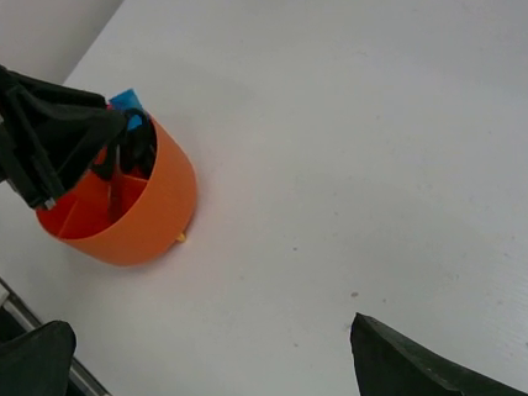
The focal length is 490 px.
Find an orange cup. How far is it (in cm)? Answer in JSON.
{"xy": [125, 220], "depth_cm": 42.2}
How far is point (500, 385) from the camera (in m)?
0.091
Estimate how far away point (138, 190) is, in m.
0.455
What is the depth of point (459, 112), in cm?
42.0
